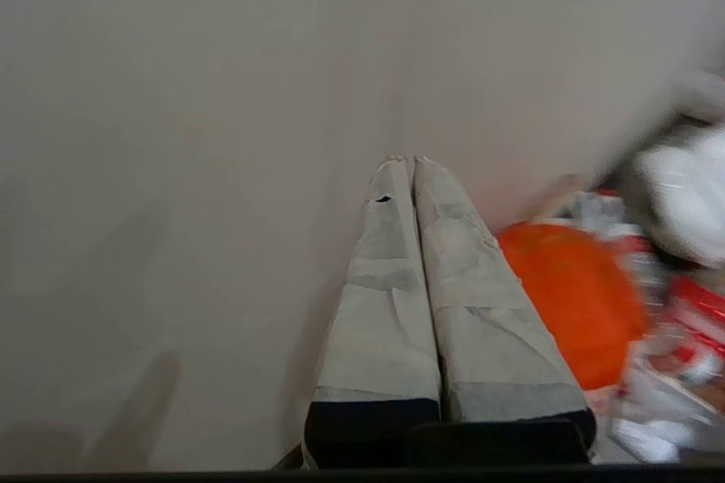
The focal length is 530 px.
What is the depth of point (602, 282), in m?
0.562
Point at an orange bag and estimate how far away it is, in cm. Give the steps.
Position in the image: (583, 295)
Endpoints: (542, 224), (625, 366)
Apparent size = √((625 − 542)² + (366 − 224)²) = 164 px
Real size ≈ 17.2 cm
Depth = focal length × real size ÷ apparent size = 530 × 17.2 ÷ 164 = 55.6 cm
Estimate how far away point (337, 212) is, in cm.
41.6
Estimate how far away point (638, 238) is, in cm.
86.8
